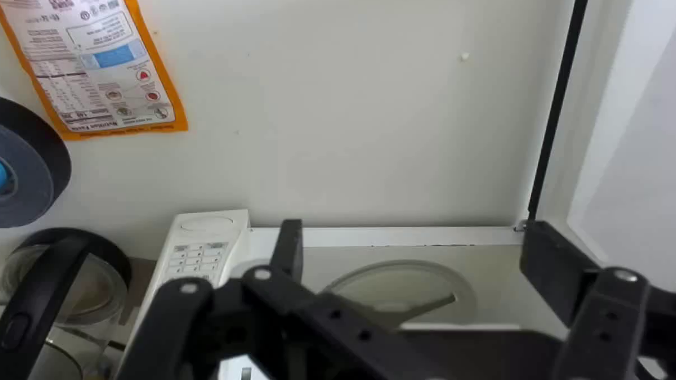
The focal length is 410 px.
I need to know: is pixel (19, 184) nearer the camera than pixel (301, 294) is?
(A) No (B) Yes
(A) No
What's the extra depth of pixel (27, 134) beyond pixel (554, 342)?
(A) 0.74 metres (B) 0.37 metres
(B) 0.37 metres
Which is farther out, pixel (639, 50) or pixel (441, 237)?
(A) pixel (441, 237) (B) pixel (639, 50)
(A) pixel (441, 237)
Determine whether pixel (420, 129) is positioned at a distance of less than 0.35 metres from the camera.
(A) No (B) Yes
(A) No
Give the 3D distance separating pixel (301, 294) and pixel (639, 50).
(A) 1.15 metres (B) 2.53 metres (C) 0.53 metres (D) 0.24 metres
(C) 0.53 metres
